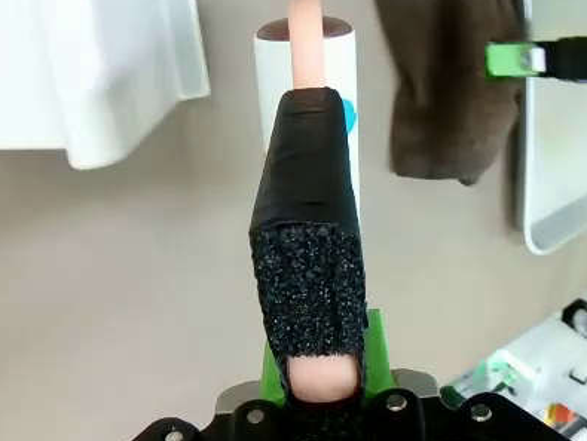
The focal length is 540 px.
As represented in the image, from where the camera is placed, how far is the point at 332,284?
0.098 metres

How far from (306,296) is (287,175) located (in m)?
0.026

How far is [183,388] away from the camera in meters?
0.382

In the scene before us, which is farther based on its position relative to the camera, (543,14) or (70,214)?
(543,14)

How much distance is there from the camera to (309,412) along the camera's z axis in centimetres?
11.1

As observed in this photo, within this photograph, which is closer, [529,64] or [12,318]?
[12,318]

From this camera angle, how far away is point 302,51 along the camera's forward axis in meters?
0.153

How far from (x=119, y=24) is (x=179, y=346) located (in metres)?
0.234

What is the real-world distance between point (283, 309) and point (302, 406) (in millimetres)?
25

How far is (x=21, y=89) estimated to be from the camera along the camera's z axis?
0.738 feet

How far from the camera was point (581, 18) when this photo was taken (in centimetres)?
49.3

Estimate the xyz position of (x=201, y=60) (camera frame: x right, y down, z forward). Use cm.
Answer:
(-5.3, -9.2, 29.5)

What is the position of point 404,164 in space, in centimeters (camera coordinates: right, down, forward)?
(8.7, -4.4, 41.0)

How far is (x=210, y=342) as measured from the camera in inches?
14.97

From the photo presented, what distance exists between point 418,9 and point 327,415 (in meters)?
0.328

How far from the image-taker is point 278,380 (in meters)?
0.119
